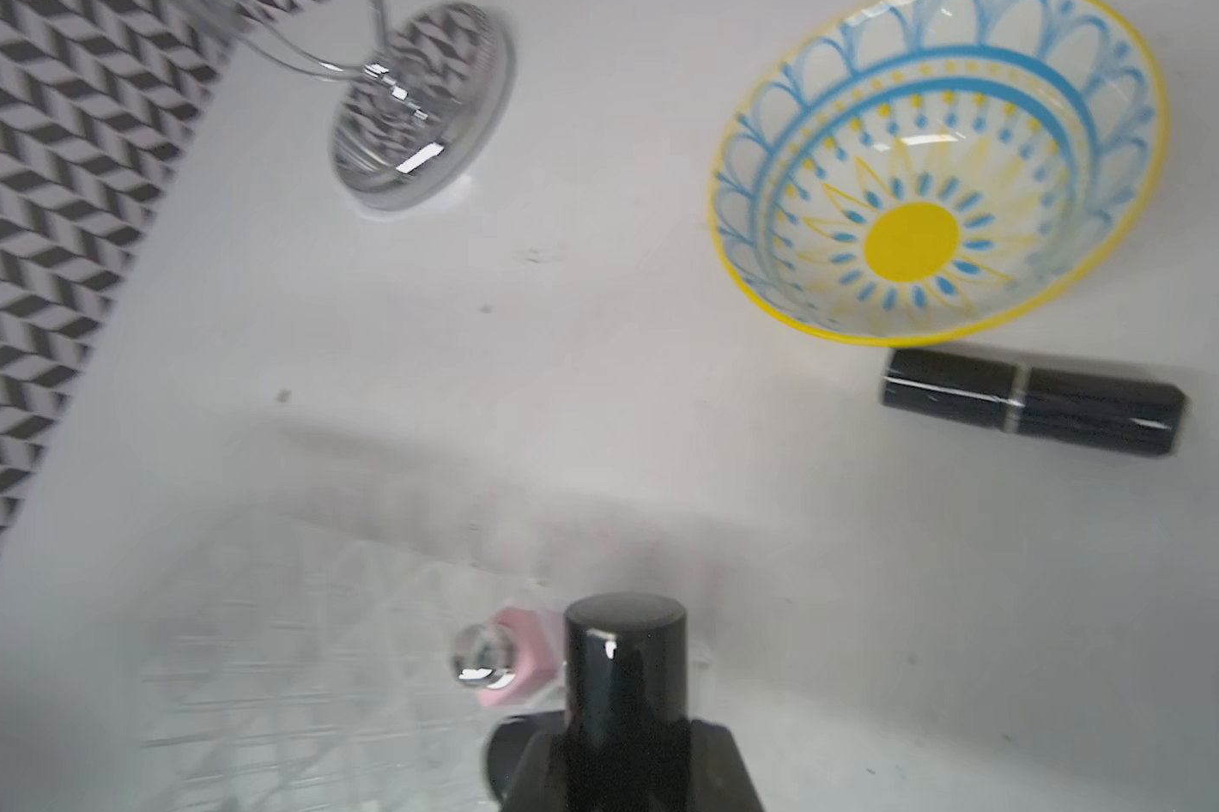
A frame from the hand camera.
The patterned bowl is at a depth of 170 mm.
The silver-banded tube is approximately 19 mm in width.
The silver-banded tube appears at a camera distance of 163 mm.
